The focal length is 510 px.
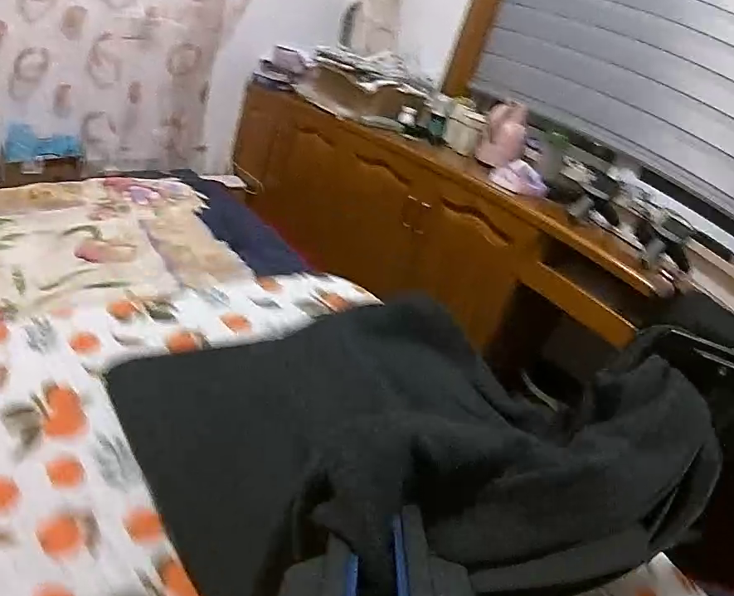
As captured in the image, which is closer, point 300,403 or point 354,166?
point 300,403

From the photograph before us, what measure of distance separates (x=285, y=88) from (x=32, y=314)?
1542 mm

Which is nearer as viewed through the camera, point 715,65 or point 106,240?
point 106,240

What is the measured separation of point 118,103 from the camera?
1743mm

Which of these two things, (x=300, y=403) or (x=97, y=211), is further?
(x=97, y=211)

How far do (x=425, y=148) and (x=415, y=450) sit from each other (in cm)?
156.7

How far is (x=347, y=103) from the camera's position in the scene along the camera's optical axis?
1.727 metres

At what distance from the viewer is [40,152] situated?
5.010 ft

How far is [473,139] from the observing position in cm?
165.2

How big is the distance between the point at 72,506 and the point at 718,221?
166.9 centimetres

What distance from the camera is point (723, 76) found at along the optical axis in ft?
3.909

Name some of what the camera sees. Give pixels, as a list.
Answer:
- black garment [383, 418]

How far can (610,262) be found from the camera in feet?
3.613

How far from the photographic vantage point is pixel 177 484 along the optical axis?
229 mm

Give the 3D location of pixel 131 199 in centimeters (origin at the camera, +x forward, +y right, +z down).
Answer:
(120.4, -60.1, -27.3)

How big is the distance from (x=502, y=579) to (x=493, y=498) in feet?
0.073

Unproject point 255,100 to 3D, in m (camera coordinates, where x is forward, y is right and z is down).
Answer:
(2.094, -0.485, -0.881)

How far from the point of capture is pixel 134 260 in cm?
96.3
